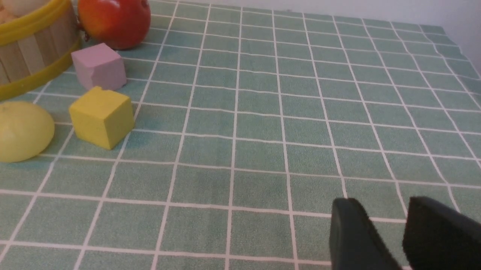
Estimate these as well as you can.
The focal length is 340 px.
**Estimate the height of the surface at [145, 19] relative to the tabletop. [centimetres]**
Roughly 4.1 cm.

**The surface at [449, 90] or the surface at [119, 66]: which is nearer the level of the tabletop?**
The surface at [449, 90].

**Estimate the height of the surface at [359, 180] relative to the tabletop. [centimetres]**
Roughly 0.0 cm.

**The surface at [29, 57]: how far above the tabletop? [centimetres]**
Roughly 3.3 cm.

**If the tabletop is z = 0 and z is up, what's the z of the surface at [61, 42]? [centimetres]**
Roughly 3.0 cm.

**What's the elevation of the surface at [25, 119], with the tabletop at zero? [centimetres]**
Roughly 3.4 cm.

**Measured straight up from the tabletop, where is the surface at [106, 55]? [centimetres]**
Roughly 3.4 cm.

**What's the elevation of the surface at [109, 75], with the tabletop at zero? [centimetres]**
Roughly 1.9 cm.

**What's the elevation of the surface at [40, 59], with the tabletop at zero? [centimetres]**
Roughly 2.6 cm.

